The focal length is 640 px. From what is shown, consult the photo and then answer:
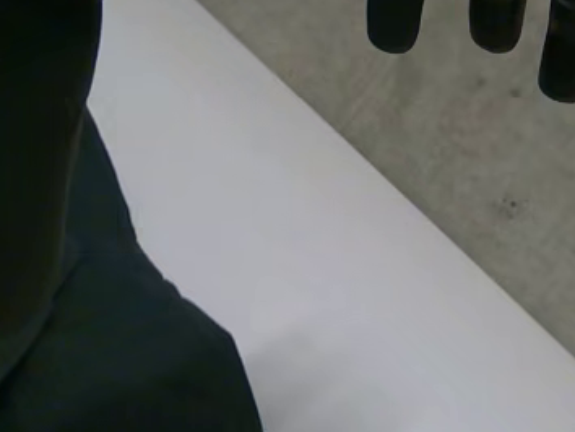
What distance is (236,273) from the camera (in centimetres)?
42.9

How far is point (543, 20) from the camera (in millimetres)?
623

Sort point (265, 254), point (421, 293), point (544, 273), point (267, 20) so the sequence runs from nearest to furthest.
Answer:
point (265, 254) < point (421, 293) < point (544, 273) < point (267, 20)

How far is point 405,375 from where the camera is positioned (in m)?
0.441

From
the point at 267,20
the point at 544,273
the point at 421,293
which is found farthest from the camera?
the point at 267,20

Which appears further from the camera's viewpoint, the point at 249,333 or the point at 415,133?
the point at 415,133

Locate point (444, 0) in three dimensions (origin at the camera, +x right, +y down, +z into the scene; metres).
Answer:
(0.165, -0.225, 0.676)

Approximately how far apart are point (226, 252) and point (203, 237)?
0.059ft

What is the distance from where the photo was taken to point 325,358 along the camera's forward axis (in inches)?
16.08

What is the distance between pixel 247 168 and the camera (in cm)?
55.7

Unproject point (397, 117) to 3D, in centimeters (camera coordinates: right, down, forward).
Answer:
(12.4, -11.0, 72.3)

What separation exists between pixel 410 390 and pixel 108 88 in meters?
0.328

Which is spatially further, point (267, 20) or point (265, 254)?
point (267, 20)

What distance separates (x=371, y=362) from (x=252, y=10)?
0.514 metres

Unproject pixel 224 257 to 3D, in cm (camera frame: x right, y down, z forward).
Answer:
(-4.1, 2.8, 43.5)

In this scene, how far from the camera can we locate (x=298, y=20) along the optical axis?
30.31 inches

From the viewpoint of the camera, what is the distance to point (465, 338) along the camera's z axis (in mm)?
537

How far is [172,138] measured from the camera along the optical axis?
526mm

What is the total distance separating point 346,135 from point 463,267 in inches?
8.26

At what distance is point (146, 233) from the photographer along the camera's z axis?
412 mm

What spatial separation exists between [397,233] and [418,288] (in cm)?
8.5

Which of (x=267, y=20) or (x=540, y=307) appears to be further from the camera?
(x=267, y=20)

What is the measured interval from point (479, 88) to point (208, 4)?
36.0 cm
